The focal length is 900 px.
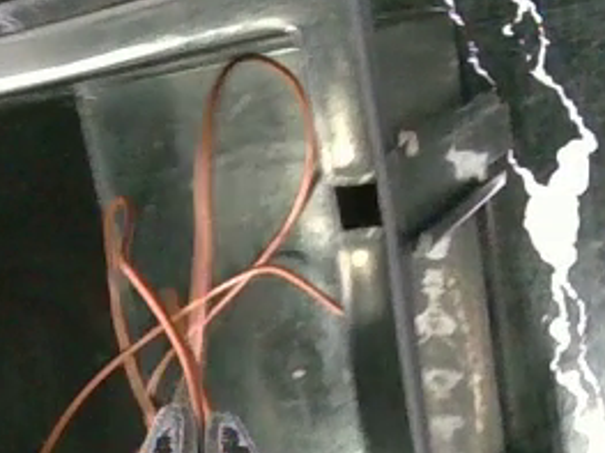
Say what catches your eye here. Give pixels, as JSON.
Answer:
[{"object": "orange cable", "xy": [198, 224]}]

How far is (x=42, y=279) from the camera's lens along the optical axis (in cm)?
21.0

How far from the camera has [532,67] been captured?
0.193 metres

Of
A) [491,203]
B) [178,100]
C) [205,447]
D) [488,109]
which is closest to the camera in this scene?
[205,447]

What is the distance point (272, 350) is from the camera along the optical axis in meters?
0.230

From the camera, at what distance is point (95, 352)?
0.751 ft

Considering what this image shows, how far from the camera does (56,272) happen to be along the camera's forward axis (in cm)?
21.5

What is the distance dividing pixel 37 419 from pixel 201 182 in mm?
69

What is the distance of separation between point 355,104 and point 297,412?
0.410ft

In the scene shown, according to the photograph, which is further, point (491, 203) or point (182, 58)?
point (491, 203)

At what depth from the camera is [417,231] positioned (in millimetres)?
137

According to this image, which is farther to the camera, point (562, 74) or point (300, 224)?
point (300, 224)

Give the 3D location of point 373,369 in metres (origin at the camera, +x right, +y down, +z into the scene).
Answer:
(0.010, 0.021, 0.131)

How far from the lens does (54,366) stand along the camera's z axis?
212 mm

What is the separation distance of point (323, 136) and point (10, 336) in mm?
106

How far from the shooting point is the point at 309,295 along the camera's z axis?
0.729 feet

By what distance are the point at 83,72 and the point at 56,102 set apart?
0.265 ft

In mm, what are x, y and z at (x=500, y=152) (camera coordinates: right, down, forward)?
(39, -14, 188)
